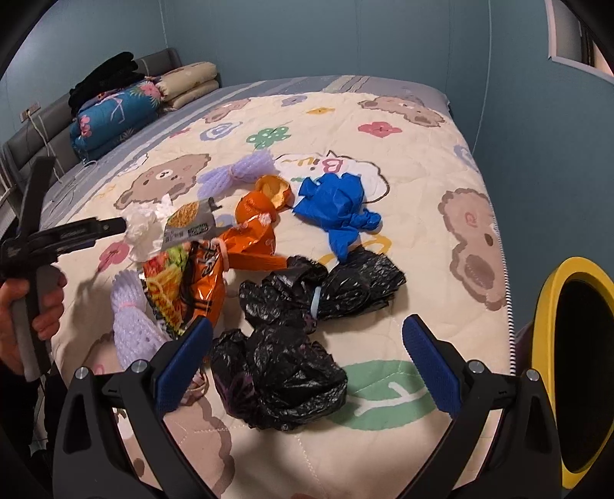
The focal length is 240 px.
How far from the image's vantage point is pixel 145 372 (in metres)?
0.061

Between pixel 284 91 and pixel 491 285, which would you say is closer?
pixel 491 285

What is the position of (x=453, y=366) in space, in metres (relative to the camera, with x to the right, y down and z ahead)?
(0.054, 0.044, 0.068)

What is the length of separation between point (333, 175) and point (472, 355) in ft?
0.791

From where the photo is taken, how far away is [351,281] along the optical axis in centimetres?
16.2

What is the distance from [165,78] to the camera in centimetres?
111.5

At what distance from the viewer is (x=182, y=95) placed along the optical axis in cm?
128.1

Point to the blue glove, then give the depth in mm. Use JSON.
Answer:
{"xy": [337, 207], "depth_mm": 239}

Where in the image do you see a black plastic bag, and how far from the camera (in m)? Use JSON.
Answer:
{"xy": [280, 372], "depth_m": 0.107}

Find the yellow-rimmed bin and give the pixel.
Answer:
(556, 346)

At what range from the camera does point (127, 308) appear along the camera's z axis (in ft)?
0.494

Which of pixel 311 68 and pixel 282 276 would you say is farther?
pixel 311 68

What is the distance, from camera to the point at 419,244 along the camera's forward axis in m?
0.214

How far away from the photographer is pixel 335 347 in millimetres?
161

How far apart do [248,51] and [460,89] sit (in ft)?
5.184

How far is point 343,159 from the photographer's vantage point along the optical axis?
0.347 meters

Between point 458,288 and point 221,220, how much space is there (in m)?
0.281

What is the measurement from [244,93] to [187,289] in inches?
55.19

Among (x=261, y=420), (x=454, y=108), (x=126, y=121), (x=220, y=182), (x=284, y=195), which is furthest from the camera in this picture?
(x=454, y=108)

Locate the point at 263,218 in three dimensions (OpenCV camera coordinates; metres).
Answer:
(-0.037, -0.025, 0.191)
